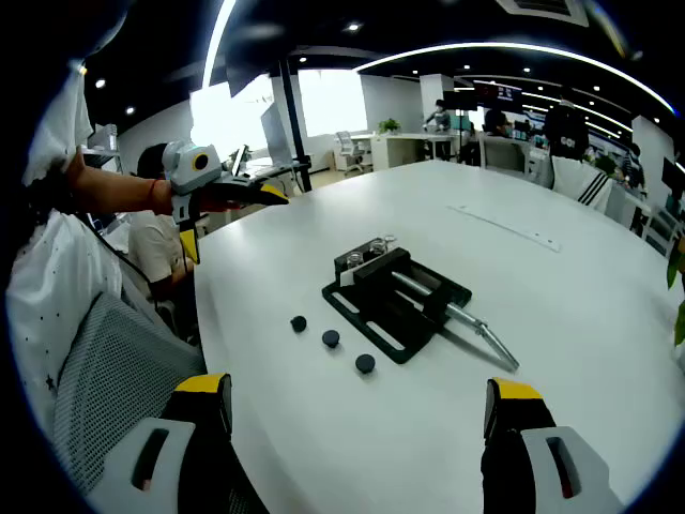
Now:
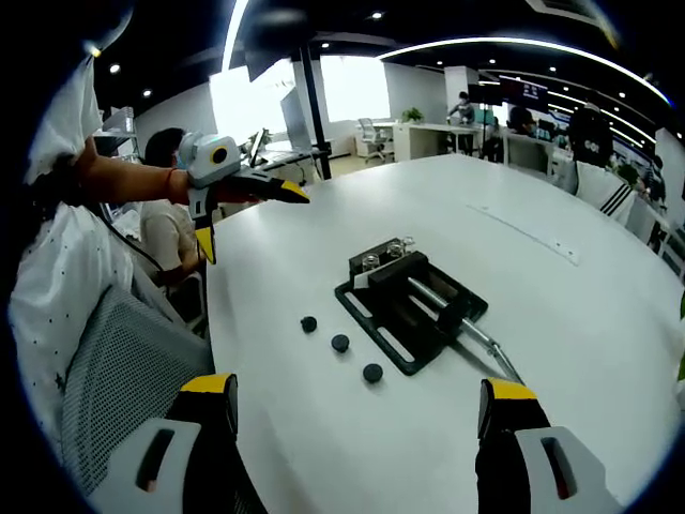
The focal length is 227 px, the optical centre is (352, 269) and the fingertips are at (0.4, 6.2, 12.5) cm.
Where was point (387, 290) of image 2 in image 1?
[372, 286]
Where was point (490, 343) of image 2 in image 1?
[477, 323]
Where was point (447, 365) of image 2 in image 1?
[438, 351]
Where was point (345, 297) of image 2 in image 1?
[332, 296]
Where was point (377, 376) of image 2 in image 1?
[369, 366]
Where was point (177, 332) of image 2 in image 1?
[168, 339]
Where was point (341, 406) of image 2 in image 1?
[336, 399]
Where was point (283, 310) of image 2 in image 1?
[272, 311]
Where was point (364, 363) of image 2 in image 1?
[355, 355]
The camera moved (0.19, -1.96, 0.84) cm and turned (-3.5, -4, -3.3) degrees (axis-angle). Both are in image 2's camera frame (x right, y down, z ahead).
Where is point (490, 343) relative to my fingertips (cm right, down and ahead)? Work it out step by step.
In image 1: (477, 323)
Lens distortion: too large to triangulate
Estimated depth ≈ 17.1 cm
Right of the camera ≈ 12.6 cm
Down from the camera ≈ 6.7 cm
From the fingertips = (right, down, depth) − fingertips = (12.6, 6.7, 17.1) − (0.4, 6.2, 12.5) = (12.2, 0.5, 4.6) cm
Between the fingers? no
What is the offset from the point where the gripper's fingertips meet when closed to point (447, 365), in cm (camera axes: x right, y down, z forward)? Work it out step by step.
In image 1: (438, 351)
Lens distortion: too large to triangulate
Estimated depth ≈ 19.6 cm
Right of the camera ≈ 9.5 cm
Down from the camera ≈ 9.5 cm
From the fingertips = (right, down, depth) − fingertips = (9.5, 9.5, 19.6) − (0.4, 6.2, 12.5) = (9.1, 3.3, 7.1) cm
Between the fingers? no
